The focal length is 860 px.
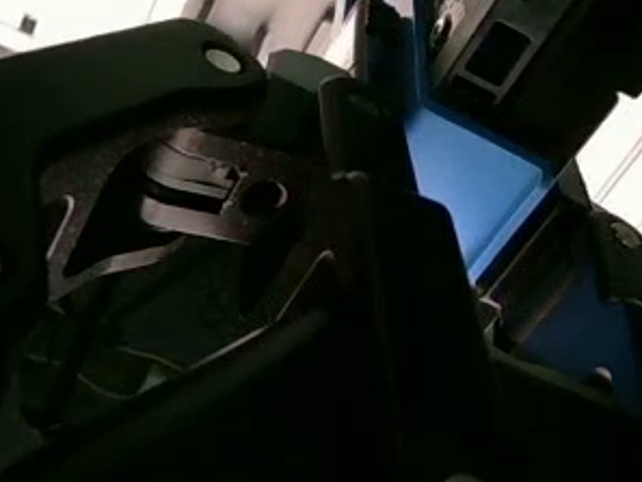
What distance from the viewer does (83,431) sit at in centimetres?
7.0

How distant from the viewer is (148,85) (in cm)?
9.9

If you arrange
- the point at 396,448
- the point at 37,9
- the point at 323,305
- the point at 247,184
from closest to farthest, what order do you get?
the point at 396,448
the point at 323,305
the point at 247,184
the point at 37,9

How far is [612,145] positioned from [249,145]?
45.3cm

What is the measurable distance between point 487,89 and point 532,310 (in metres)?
0.035

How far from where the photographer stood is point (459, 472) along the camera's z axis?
71 mm

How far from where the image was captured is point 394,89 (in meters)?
0.132

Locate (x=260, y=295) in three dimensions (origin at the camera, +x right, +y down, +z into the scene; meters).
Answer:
(-0.007, 0.007, 0.109)

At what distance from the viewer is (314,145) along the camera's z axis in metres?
0.116

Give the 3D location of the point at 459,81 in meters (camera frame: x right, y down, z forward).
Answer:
(0.022, -0.025, 0.131)

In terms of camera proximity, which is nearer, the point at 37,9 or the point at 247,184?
the point at 247,184

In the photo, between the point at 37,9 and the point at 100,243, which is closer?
the point at 100,243

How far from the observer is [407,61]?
139 mm

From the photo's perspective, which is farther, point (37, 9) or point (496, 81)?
point (37, 9)

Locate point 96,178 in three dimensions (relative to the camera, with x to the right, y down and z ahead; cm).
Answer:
(-2.5, -0.7, 9.6)

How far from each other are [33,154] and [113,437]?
30mm

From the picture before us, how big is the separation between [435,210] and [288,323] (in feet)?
0.073

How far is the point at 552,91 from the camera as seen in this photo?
129 millimetres

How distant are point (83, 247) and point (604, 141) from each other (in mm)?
465

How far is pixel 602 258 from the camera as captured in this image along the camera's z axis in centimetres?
11.9

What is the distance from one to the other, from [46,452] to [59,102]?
0.128 feet

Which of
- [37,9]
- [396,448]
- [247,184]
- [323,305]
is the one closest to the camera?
[396,448]

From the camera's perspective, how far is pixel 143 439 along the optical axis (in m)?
0.070
